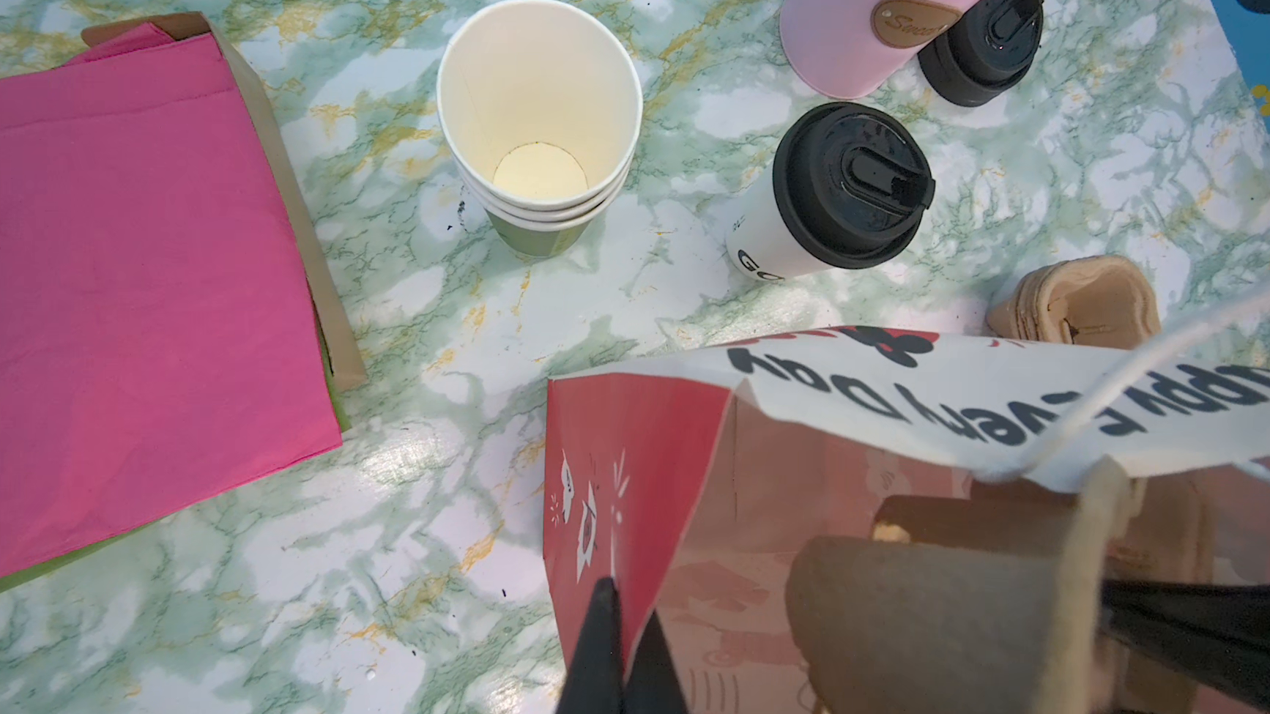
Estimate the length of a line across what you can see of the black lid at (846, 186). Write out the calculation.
Actual size ≈ 8.2 cm
Edge pixels: (787, 226), (914, 141)
Size in pixels = sqrt((914 - 787)^2 + (226 - 141)^2) = 153 px
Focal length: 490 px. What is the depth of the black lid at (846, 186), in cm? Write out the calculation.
Depth = focal length * actual size / size in pixels = 490 * 8.2 / 153 = 26.3 cm
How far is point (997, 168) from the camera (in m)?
0.433
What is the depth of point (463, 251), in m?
0.339
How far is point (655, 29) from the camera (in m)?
0.385
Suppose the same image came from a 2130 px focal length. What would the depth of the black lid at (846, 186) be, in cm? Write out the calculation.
Depth = focal length * actual size / size in pixels = 2130 * 8.2 / 153 = 114.2 cm
